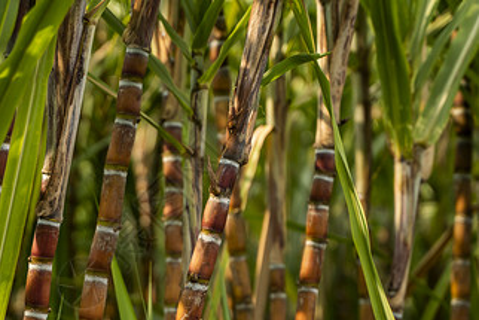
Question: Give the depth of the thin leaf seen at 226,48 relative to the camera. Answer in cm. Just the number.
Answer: 176.4

